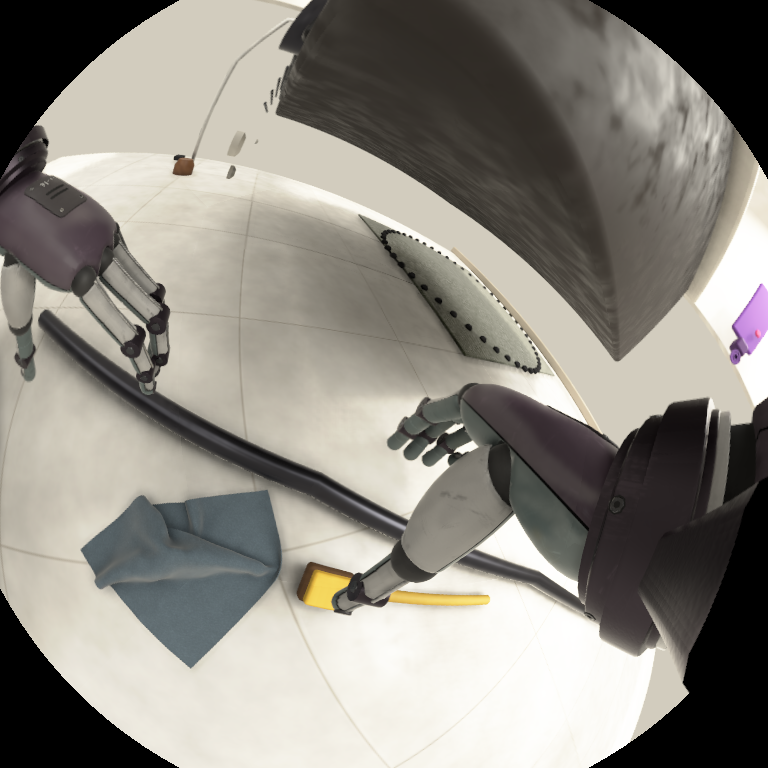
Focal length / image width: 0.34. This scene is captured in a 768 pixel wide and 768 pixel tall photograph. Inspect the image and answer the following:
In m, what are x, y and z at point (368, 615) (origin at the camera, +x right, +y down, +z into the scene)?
(-0.020, 0.295, 0.242)

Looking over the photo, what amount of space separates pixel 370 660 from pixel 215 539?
0.799 feet

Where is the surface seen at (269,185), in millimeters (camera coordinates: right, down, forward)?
(-643, -1114, 1076)

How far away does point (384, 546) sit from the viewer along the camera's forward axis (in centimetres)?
32.2

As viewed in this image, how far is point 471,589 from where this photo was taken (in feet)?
1.089

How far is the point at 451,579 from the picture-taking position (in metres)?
0.331

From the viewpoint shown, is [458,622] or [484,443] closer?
[484,443]

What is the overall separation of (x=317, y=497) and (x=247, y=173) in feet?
5.887

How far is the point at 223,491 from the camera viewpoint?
0.840ft

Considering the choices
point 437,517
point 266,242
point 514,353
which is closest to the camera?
point 437,517

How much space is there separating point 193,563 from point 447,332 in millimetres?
931

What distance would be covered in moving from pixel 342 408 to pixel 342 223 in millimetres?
1126

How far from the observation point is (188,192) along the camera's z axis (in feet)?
2.039

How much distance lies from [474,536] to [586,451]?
45 millimetres

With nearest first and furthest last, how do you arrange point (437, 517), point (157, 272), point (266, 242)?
point (437, 517)
point (157, 272)
point (266, 242)

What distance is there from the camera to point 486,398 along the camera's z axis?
0.334 feet

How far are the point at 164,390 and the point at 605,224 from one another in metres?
0.498

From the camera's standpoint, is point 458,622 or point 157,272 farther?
point 157,272

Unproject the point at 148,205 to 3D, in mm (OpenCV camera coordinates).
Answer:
(-768, -582, 458)

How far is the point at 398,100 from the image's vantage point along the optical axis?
101 millimetres

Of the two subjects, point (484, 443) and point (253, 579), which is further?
point (253, 579)

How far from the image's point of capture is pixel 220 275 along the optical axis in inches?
18.50

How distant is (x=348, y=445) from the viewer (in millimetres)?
403
